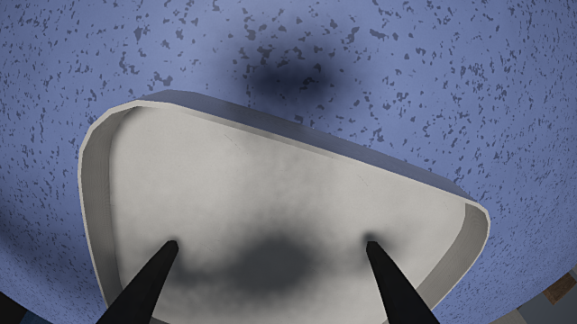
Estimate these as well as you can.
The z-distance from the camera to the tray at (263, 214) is 0.12 metres.
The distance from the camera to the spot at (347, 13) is 0.09 metres.
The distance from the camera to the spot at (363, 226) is 0.13 metres.
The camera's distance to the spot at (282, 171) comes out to 0.12 metres.
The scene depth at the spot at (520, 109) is 0.11 metres.
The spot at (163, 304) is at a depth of 0.16 metres.
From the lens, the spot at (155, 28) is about 0.09 metres away.
